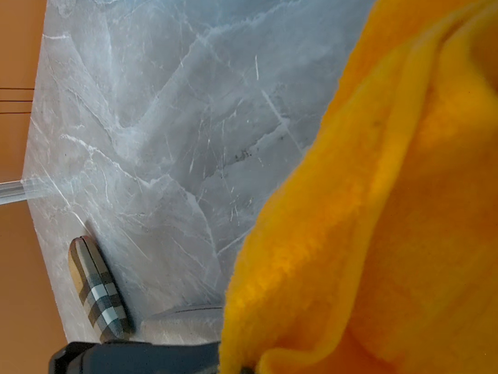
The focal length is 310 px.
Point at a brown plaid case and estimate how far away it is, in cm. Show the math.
Location: (93, 281)
Opposite edges: (79, 298), (114, 282)
Apparent span = sqrt((114 - 79)^2 + (298 - 282)^2) = 38 px
Physical span: about 5.3 cm
Depth = focal length * physical span / apparent span = 310 * 5.3 / 38 = 43.2 cm
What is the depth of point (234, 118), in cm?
19.0
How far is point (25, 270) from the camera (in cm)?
84.7
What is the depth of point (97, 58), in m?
0.32
